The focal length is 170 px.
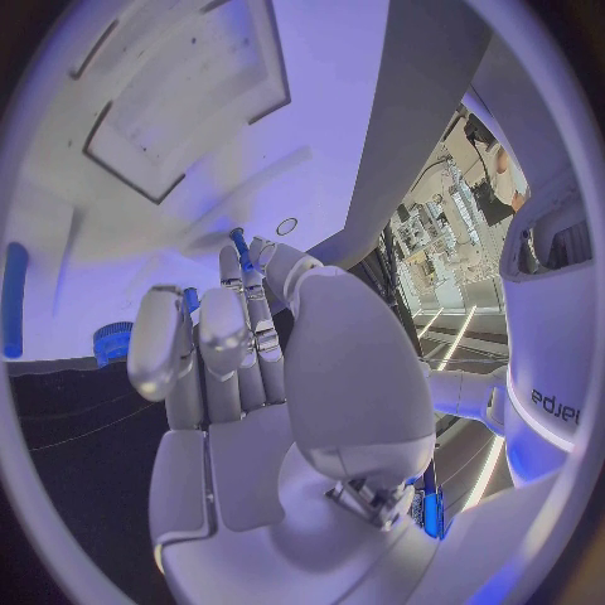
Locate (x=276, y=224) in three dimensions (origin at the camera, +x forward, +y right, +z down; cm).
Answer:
(15.4, -1.8, -5.8)

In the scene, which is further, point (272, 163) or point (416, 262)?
point (416, 262)

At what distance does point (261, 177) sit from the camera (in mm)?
98

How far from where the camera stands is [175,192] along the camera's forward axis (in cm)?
7.3

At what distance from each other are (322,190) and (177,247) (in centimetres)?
12.9

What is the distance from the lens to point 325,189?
146 mm

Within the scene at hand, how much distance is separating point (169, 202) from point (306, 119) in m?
0.087

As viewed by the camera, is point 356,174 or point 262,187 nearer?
point 262,187

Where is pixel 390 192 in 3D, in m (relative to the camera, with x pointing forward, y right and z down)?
(0.216, 0.142, -0.133)

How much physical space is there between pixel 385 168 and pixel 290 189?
12.2 centimetres

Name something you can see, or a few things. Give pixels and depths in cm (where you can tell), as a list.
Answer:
- small blue peg (238, 246): 12.5 cm
- board (151, 153)

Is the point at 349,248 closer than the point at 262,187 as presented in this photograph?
No

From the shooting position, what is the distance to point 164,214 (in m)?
0.079

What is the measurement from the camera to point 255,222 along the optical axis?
0.438 ft

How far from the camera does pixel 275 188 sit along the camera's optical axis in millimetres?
113

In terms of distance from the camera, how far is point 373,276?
0.665 metres

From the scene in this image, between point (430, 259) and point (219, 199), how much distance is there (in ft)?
13.156

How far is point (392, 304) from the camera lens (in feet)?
2.033
